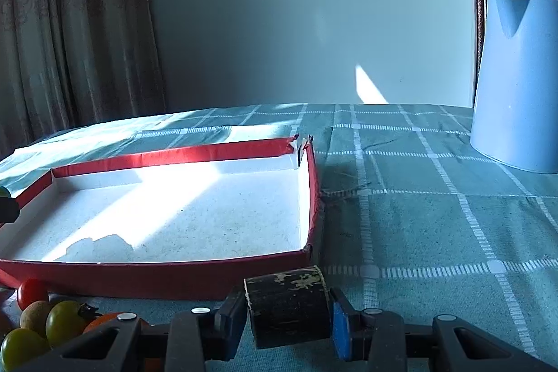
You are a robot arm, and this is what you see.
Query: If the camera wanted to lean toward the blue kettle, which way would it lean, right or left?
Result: right
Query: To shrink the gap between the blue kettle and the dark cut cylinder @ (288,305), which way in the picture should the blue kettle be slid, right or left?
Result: left
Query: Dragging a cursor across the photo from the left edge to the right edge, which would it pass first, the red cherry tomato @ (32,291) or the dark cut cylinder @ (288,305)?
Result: the red cherry tomato
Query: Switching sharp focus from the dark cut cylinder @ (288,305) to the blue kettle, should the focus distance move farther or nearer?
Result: farther
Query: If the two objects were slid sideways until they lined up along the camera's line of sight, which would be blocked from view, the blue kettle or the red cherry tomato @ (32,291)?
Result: the blue kettle
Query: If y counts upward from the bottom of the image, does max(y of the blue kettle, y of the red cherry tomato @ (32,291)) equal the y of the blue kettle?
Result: yes
